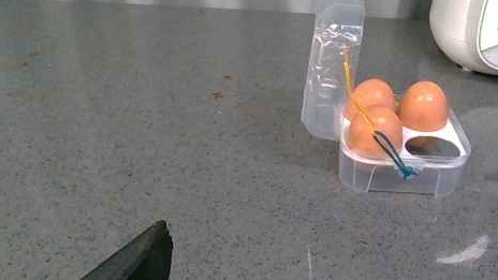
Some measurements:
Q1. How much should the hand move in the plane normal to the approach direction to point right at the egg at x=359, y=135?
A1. You'd move 2.9 cm to the right and 8.1 cm down.

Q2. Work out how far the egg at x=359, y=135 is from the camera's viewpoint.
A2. Somewhere near 31.6 cm.

